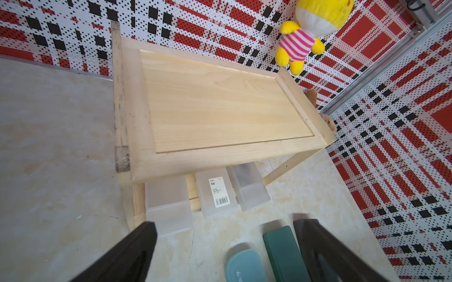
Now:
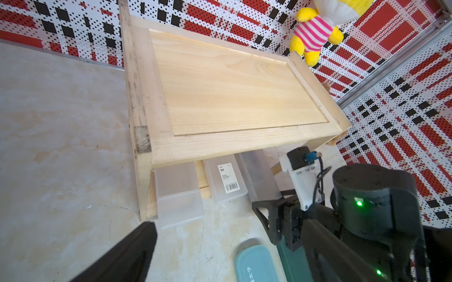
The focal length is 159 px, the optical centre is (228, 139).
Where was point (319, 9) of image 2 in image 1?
[300, 23]
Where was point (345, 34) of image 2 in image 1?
[328, 44]
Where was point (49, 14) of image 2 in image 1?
[41, 28]
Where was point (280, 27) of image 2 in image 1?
[266, 38]
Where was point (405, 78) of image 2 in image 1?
[386, 84]
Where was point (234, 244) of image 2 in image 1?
[225, 249]
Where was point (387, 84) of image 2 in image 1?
[370, 90]
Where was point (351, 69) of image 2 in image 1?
[336, 76]
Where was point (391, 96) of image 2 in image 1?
[375, 101]
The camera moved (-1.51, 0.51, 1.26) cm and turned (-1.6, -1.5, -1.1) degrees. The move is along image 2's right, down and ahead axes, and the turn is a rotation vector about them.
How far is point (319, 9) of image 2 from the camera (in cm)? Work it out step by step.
Same point in image 1: (300, 23)
Lens distortion: small, but non-square pixels can throw off triangulation
Depth by eye ≈ 34.8 cm
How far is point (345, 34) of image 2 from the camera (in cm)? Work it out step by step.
Same point in image 1: (328, 44)
Lens distortion: small, but non-square pixels can throw off triangulation
Depth by eye ≈ 49.0 cm
